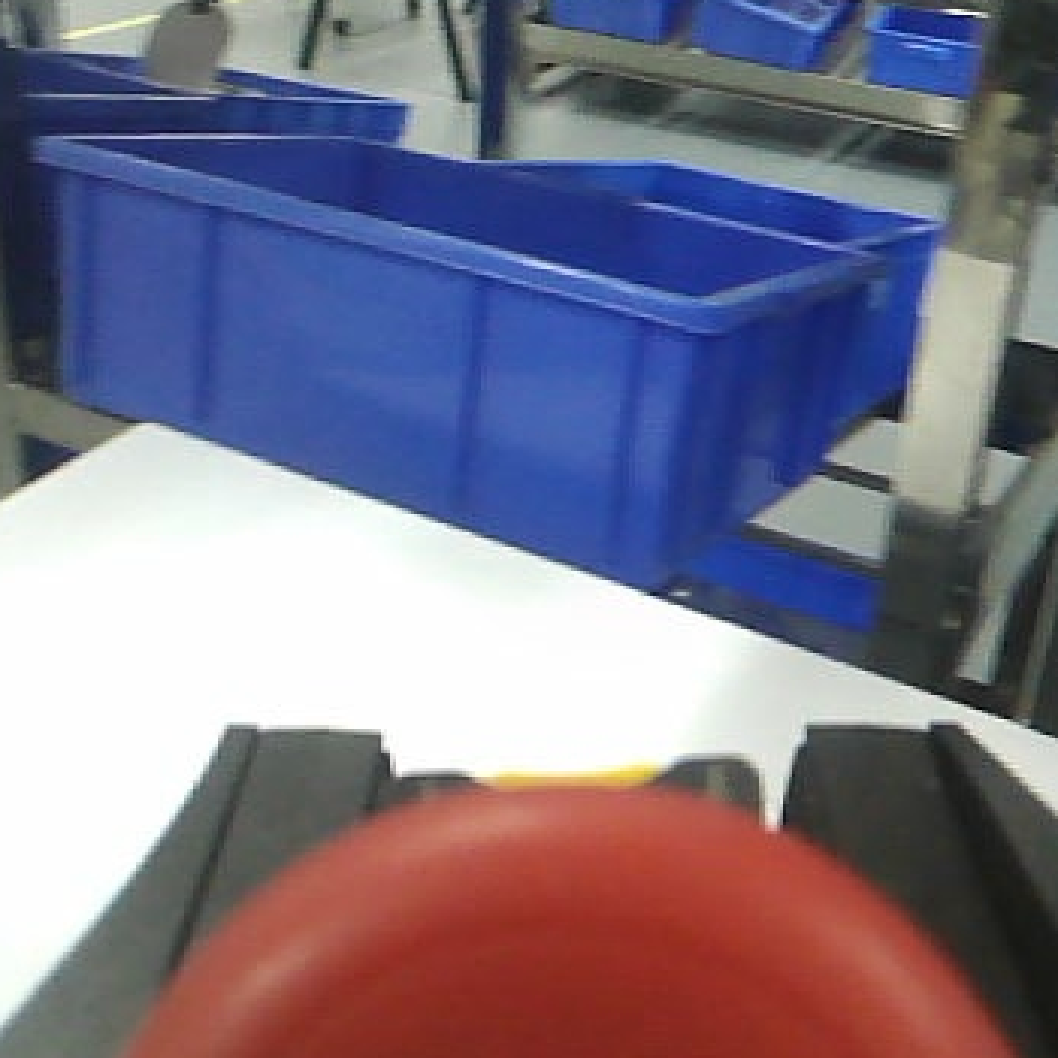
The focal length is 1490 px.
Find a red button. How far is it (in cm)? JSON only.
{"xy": [572, 1047], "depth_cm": 6.8}
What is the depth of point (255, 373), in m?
0.920
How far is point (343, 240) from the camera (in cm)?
86.3
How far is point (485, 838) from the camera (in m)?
0.072
